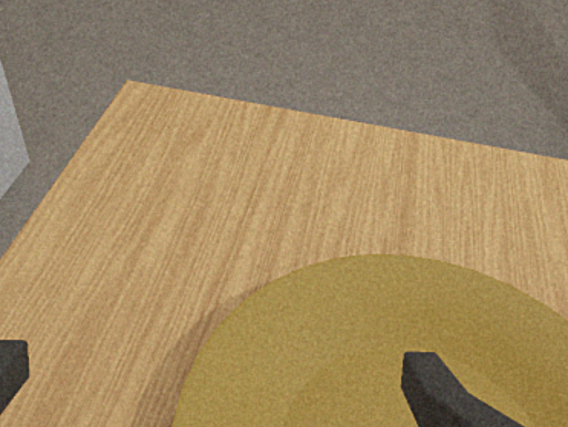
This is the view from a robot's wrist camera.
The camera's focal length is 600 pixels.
How far does the camera sit from the point at (54, 39)?
(A) 951.9 centimeters
(B) 209.5 centimeters
(C) 2029.1 centimeters
(D) 446.6 centimeters
B
distance from camera to the point at (331, 182)?
(A) 44.0 centimeters
(B) 20.4 centimeters
A
Estimate depth: the point at (299, 184).
(A) 23.4 centimeters
(B) 12.5 centimeters
(C) 43.6 centimeters
C
Depth estimate for the point at (476, 152), please.
(A) 86.5 centimeters
(B) 47.8 centimeters
B
I want to know how far the point at (277, 115) is from the camera.
(A) 80.0 centimeters
(B) 18.5 centimeters
(C) 30.1 centimeters
(D) 49.1 centimeters
D
